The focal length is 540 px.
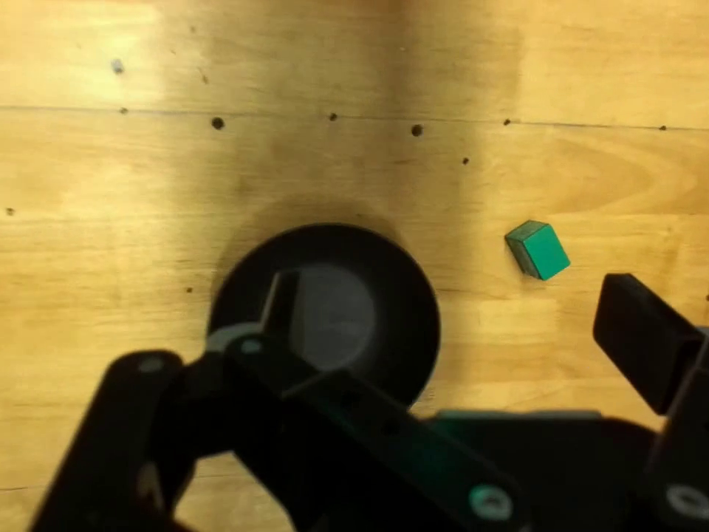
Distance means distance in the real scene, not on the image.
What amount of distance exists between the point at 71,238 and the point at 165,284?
83mm

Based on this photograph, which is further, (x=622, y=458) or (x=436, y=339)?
(x=436, y=339)

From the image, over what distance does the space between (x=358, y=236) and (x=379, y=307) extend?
0.068m

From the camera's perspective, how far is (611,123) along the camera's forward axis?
1.540 ft

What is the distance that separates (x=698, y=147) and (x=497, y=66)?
0.654ft

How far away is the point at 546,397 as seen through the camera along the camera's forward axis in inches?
19.48

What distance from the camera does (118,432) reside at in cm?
8.7

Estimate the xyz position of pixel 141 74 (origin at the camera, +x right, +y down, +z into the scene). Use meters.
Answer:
(-0.166, -0.150, 0.424)

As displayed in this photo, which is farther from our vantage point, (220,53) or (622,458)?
(220,53)

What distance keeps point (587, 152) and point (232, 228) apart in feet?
1.020

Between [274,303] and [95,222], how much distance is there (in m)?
0.368

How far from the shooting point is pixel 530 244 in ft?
1.500

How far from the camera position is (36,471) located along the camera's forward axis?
1.497 feet

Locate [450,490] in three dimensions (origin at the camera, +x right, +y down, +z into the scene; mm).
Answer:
(12, 28, 68)

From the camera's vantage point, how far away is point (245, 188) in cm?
44.3

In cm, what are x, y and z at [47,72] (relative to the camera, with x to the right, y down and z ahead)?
(-23.3, -14.7, 41.4)

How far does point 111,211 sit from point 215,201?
8.6 centimetres

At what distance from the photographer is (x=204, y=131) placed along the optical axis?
0.432 metres

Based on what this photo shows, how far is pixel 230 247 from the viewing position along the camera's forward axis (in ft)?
1.468

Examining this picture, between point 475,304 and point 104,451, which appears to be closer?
point 104,451

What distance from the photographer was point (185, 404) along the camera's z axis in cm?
10.6
